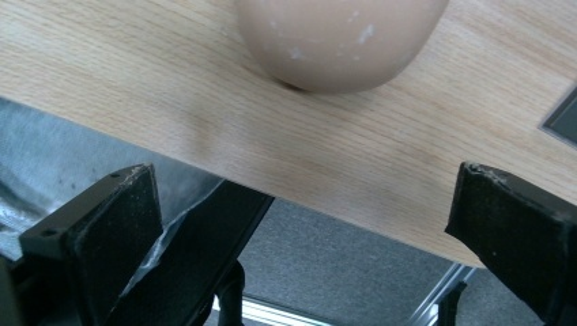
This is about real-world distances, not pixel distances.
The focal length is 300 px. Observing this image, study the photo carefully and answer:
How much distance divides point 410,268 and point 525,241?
1029mm

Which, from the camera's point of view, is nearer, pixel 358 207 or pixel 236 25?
pixel 236 25

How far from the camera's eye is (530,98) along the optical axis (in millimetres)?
102

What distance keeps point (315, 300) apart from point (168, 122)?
3.598 ft

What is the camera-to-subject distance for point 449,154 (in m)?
0.11

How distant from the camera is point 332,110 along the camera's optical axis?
0.10 meters

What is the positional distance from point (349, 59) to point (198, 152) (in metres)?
0.07

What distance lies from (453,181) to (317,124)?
5.9cm

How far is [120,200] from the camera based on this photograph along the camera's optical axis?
0.226 ft

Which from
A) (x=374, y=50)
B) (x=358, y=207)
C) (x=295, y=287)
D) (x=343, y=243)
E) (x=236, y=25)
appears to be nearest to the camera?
(x=374, y=50)

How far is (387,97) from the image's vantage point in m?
0.10

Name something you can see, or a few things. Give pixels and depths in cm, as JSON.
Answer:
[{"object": "beige oval soap bar", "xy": [340, 41], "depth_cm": 7.2}]

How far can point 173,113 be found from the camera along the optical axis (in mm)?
106

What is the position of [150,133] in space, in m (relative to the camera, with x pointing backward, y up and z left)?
(-0.110, 0.011, 0.051)

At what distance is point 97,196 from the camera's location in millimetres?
67

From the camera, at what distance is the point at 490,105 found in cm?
10.3

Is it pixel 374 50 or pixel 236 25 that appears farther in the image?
pixel 236 25

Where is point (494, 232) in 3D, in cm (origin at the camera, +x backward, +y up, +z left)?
(-7.4, -1.8, -5.2)
